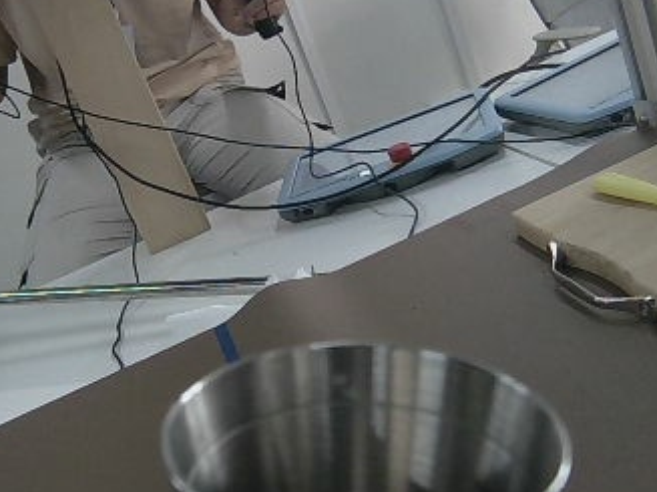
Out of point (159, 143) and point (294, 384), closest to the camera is point (294, 384).
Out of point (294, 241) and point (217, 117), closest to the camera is point (294, 241).
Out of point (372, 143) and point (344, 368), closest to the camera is point (344, 368).
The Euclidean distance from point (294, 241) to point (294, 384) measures 88.8cm.
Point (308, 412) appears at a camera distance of 23.9cm.
